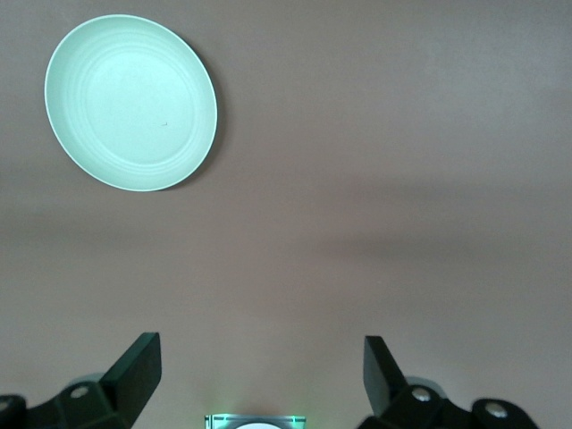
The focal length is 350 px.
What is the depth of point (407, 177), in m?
0.521
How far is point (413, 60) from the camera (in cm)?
47.2
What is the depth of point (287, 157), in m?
0.508
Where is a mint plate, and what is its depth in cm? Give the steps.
Location: (131, 102)
Endpoints: (73, 160), (188, 45)
Size in pixels = √((188 - 73)² + (160 - 45)²) = 163 px
Actual size ≈ 22.7 cm
Distance = focal length × actual size / size in pixels = 350 × 22.7 / 163 = 48.7 cm
